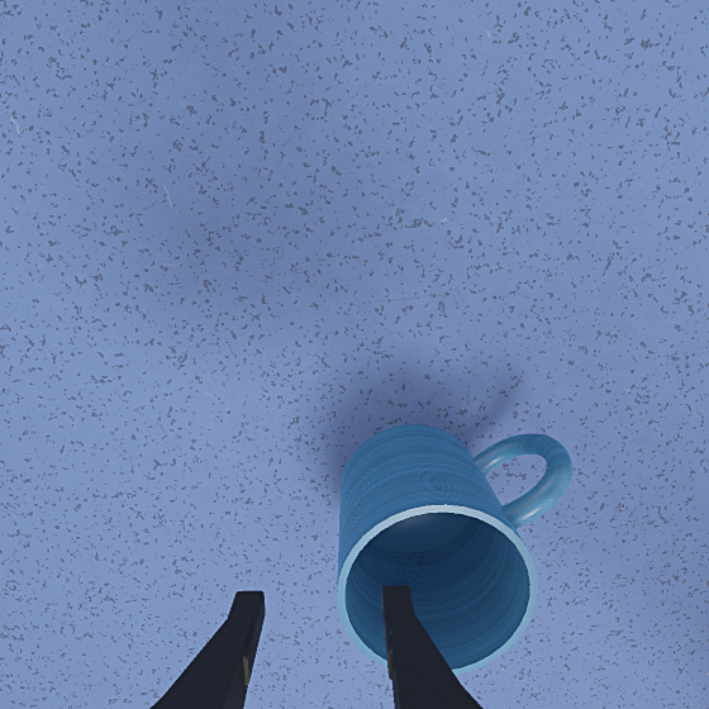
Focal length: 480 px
Comparing how far point (471, 186) and the mug at (441, 550) are from the camera, the nearer is point (471, 186).
The distance between the lens and point (399, 324) is 24 cm.
From where the picture was taken, point (13, 594) is about 28 cm away.
Of point (395, 501) and point (95, 72), the more distant from the viewpoint is point (95, 72).
The z-distance from the camera to point (24, 489) is 26 cm.
The segment joining point (384, 227) and the mug at (441, 550) has a length of 18 cm.
Point (384, 227) appears at a camera distance of 23 cm.
Between point (471, 186) and point (399, 324), the distance is 7 cm.
